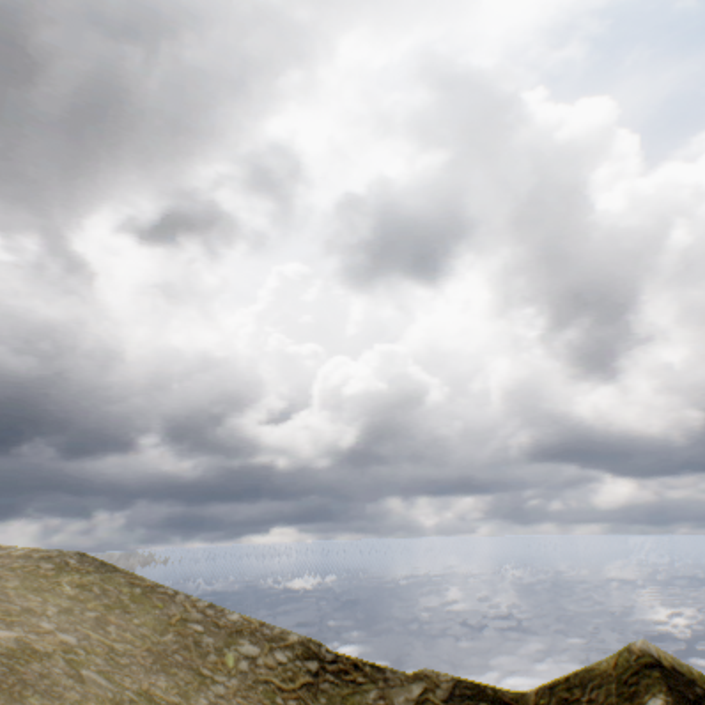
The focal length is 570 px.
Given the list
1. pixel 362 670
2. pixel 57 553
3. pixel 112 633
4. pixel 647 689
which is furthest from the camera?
pixel 57 553

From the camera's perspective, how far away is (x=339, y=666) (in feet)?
97.0

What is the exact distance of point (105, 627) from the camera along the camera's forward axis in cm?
2478

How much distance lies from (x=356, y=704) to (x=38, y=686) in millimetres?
15736

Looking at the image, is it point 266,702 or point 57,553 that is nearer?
point 266,702

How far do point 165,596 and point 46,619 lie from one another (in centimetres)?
946

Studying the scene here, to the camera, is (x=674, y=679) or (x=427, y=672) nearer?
(x=674, y=679)

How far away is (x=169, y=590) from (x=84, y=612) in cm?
686

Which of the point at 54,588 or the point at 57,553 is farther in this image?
the point at 57,553

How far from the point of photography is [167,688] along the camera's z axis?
22.4 meters

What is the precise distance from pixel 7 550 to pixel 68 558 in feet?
15.4

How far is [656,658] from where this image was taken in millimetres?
28065

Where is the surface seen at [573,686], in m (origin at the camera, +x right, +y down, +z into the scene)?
(9.84, 15.64, 28.31)

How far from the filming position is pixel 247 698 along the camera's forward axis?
24776 millimetres

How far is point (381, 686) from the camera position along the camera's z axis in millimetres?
28742

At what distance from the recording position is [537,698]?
93.4 ft

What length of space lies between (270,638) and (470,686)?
10121 millimetres

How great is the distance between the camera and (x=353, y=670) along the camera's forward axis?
29493mm

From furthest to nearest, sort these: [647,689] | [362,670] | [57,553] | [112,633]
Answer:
1. [57,553]
2. [362,670]
3. [647,689]
4. [112,633]

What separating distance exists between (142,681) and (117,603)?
825 cm

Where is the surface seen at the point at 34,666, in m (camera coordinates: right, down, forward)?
(-10.51, 10.39, 17.53)

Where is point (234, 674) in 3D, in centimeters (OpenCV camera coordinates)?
(-578, 1523, 2642)

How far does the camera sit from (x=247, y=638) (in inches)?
1154
